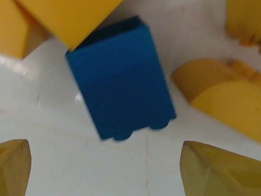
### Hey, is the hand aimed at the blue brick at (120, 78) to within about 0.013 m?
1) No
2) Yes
1)

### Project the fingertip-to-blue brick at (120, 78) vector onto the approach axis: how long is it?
0.010 m

